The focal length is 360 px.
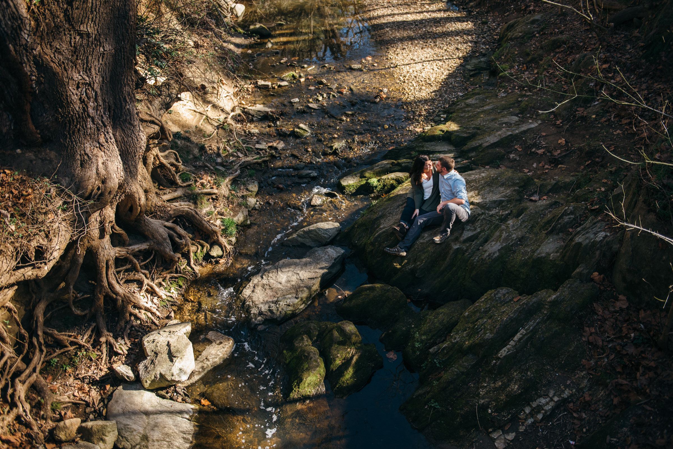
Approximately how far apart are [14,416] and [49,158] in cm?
393

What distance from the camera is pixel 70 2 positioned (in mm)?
5480

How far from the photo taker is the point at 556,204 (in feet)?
22.7

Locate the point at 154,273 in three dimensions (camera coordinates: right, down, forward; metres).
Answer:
(-3.85, 1.05, 7.73)

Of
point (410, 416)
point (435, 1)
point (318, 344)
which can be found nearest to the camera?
point (410, 416)

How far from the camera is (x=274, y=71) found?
14602 millimetres

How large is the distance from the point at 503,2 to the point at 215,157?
15.5 metres

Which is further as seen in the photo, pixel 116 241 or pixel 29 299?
pixel 116 241

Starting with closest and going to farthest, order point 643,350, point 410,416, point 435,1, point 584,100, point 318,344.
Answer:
point 643,350, point 410,416, point 318,344, point 584,100, point 435,1

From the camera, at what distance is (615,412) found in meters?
4.54

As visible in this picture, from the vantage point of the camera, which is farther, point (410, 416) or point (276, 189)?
point (276, 189)

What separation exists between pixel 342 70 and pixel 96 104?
1047cm

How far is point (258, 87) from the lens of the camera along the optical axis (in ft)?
44.6

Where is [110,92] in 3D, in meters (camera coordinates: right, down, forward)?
(-3.87, -2.26, 6.24)

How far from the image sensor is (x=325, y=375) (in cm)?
625

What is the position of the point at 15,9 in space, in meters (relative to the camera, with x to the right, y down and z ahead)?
(-4.50, -3.01, 5.11)

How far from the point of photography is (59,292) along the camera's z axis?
6.50 m

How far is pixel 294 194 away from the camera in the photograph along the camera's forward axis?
32.7ft

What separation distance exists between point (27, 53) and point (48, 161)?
1.60m

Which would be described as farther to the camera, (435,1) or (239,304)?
(435,1)

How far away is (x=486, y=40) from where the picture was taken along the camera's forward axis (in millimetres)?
15750

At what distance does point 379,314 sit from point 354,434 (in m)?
2.16

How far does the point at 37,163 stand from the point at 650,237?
9282mm
